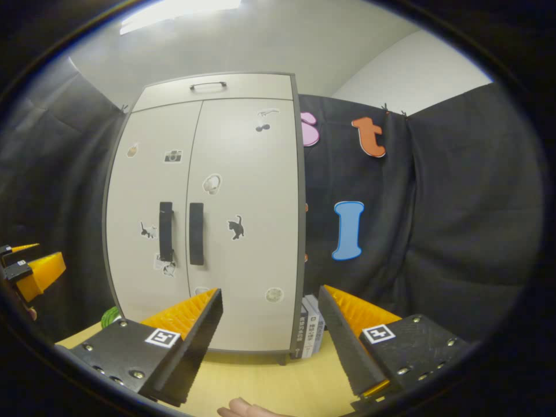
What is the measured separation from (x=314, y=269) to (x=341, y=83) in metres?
2.52

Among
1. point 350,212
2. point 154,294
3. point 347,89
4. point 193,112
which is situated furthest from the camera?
point 347,89

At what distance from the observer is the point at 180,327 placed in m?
0.08

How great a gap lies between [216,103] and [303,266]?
0.54 metres

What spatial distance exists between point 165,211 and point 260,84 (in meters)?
0.50

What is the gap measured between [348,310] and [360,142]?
3.264 ft

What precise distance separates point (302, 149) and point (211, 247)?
34.5 centimetres

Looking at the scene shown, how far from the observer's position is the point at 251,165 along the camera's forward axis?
1.395ft

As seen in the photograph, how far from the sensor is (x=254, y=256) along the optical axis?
1.329 ft

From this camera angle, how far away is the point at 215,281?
38.7cm

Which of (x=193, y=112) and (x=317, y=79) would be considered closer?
(x=193, y=112)

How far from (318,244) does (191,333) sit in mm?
793

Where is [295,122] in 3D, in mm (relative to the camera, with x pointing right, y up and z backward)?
(50, 261, -452)

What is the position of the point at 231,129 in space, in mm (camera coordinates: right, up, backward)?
(-115, 231, -429)

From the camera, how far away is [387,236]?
2.767ft

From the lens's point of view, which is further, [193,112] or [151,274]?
[193,112]

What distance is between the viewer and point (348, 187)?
2.791 ft

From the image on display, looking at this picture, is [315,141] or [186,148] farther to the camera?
[315,141]

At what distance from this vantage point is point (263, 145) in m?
0.43

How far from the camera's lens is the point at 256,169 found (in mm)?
426

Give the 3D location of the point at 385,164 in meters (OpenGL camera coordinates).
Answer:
(0.593, 0.274, -0.884)

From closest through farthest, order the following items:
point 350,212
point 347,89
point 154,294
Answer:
1. point 154,294
2. point 350,212
3. point 347,89

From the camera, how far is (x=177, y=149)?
1.325 ft
